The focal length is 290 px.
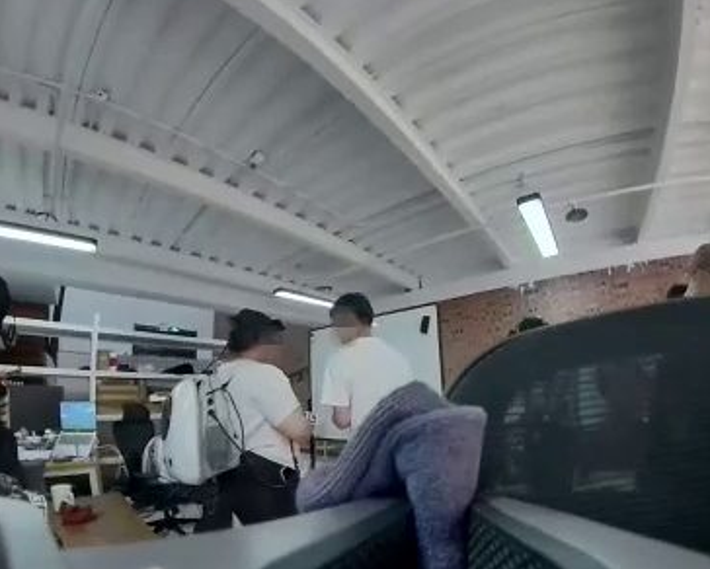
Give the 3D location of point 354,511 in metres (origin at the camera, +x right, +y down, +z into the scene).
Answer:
(-0.004, 0.065, 0.072)

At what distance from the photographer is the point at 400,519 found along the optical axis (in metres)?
0.072

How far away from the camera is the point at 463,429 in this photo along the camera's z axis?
8.0 cm

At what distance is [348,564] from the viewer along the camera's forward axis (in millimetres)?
54

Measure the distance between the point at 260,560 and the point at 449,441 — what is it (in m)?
0.061

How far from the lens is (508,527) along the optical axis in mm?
54

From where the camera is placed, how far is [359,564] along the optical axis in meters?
0.057

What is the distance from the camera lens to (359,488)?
85 millimetres

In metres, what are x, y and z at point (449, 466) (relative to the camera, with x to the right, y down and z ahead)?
(0.027, 0.056, 0.076)

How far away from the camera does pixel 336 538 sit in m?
0.059

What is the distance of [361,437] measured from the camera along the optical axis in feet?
0.297

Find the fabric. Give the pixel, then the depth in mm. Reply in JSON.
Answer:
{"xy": [408, 437], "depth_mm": 82}
